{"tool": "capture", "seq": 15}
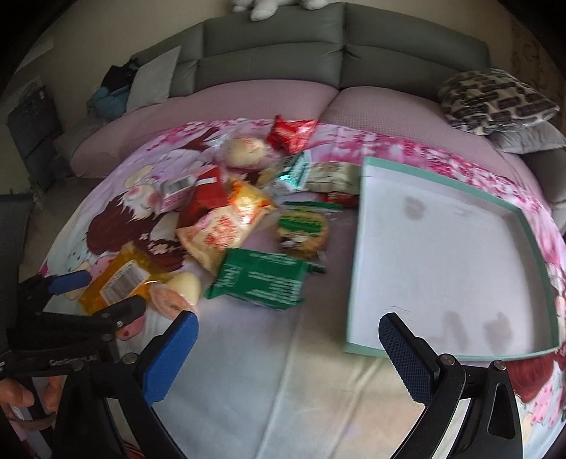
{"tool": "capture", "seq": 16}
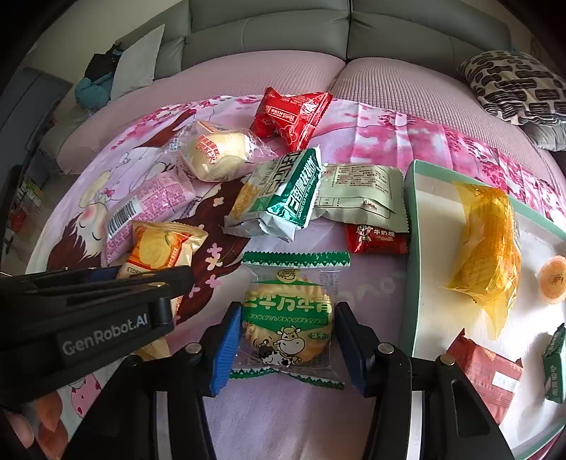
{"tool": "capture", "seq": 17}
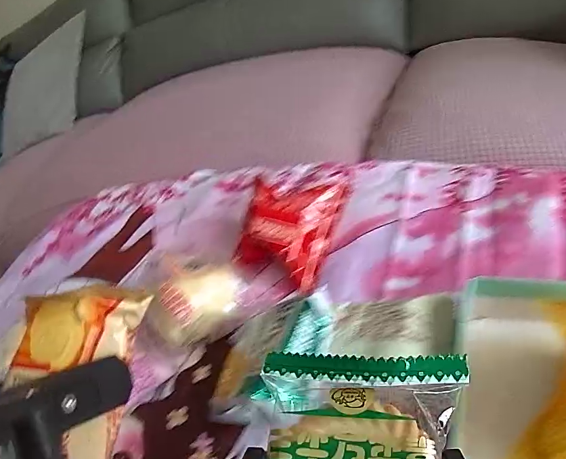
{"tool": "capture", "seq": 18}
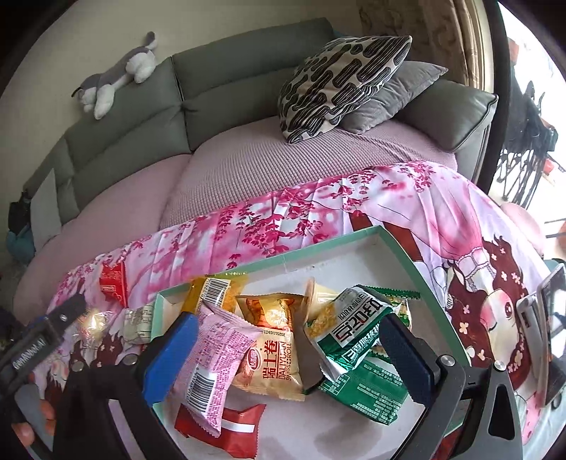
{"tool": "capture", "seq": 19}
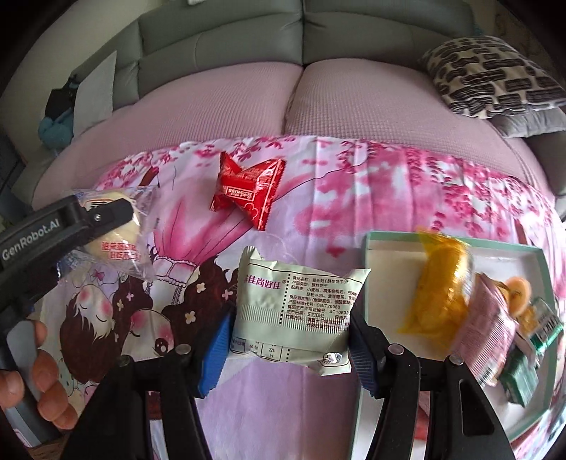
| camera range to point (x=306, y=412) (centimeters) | 14.1 |
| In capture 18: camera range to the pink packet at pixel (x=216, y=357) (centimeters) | 13.6 |
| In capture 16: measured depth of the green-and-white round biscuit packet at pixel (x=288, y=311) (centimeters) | 10.7 |
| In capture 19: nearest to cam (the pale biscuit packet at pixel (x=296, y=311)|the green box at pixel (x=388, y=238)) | pale biscuit packet |
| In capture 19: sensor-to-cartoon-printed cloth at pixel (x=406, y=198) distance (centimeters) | 21.7 |
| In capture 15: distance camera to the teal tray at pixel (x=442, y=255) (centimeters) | 18.8 |
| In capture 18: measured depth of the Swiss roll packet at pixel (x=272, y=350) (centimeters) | 16.3 |
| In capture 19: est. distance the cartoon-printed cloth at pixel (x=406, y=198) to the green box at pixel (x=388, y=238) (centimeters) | 7.9 |
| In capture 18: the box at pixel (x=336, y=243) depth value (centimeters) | 24.4 |
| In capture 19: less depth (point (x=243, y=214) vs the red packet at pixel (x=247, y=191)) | red packet at pixel (x=247, y=191) |
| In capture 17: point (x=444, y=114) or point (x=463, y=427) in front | point (x=463, y=427) |
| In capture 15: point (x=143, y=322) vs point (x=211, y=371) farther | point (x=143, y=322) |
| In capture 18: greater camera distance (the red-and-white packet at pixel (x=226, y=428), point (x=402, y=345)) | red-and-white packet at pixel (x=226, y=428) |
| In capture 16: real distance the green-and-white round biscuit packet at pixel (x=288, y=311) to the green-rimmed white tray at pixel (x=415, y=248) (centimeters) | 8.1 |
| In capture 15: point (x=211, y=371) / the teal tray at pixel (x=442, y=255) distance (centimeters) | 24.6 |
